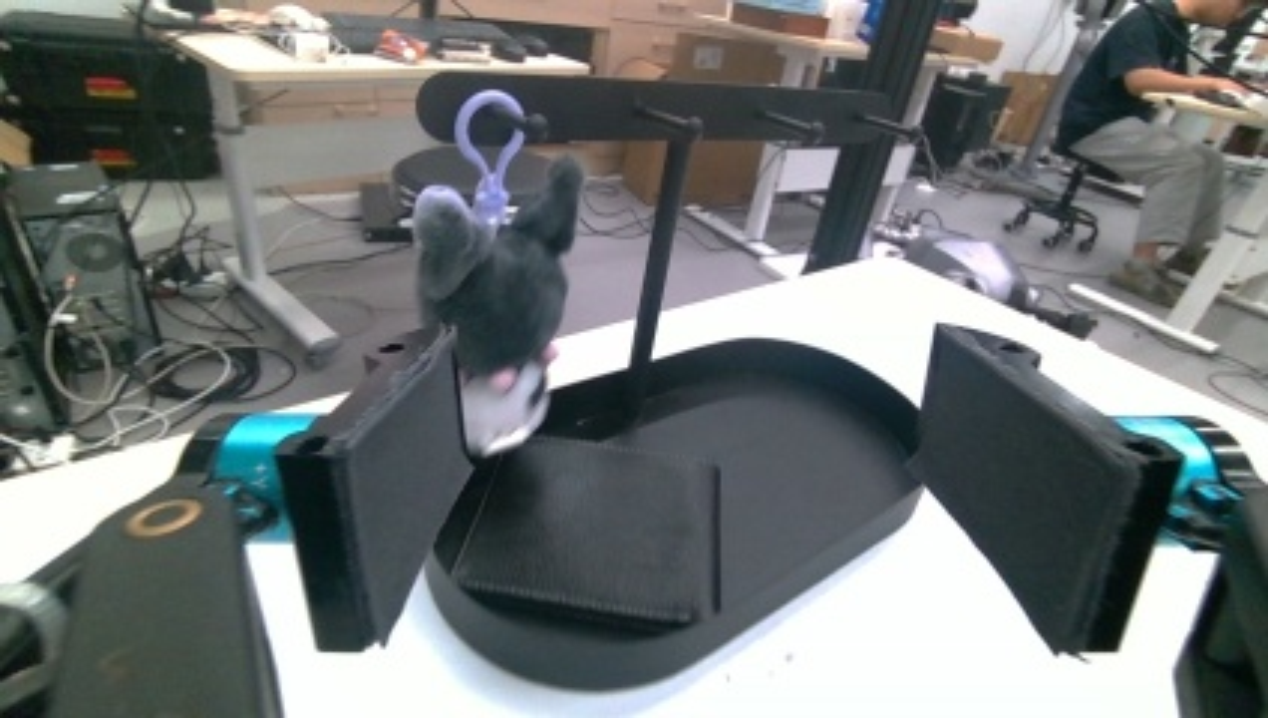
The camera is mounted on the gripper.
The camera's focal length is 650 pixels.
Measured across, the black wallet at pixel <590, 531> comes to eleven centimetres.
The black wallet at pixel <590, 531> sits thirty centimetres from the camera.
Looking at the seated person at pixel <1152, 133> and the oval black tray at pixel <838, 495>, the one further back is the seated person.
